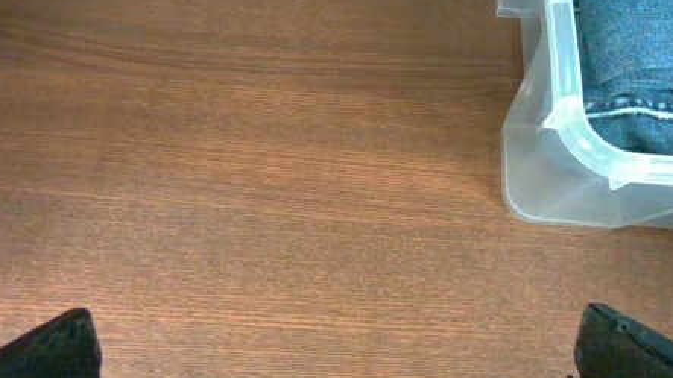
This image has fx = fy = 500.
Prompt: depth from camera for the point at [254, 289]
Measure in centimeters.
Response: 31.4 centimeters

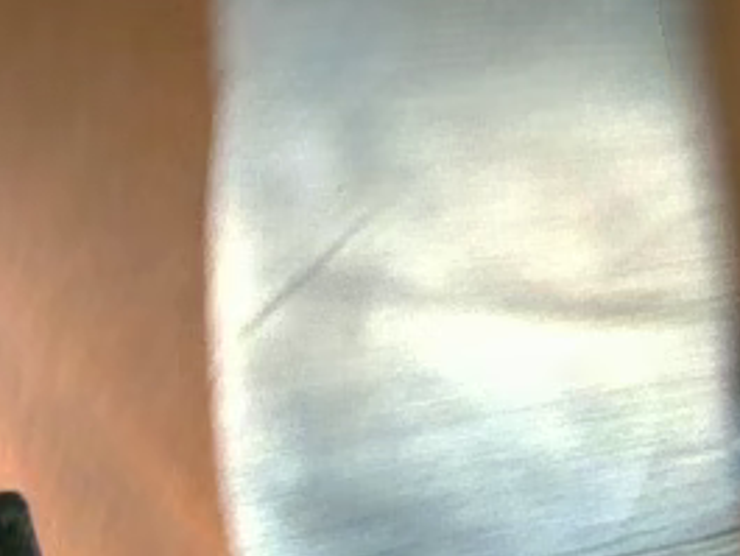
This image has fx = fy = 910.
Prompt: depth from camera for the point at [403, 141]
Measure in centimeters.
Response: 26.9 centimeters

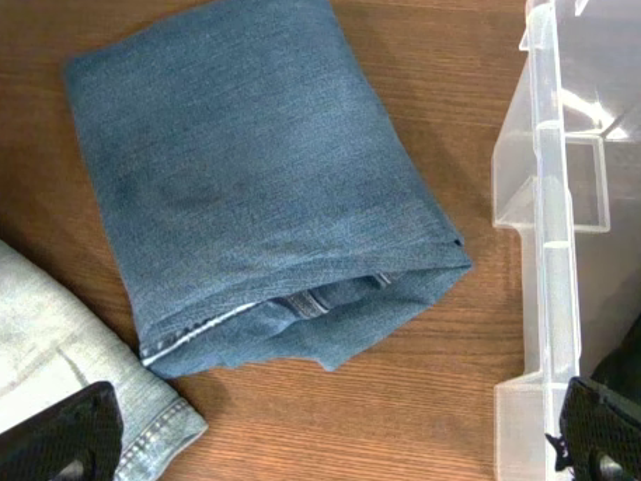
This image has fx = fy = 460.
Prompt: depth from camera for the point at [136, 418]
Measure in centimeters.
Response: 26.4 centimeters

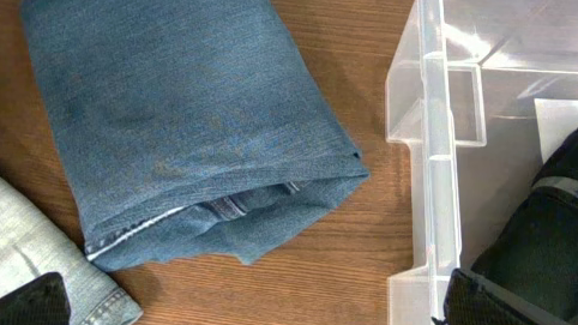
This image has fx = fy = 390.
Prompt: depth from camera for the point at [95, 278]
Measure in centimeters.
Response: 26.1 centimeters

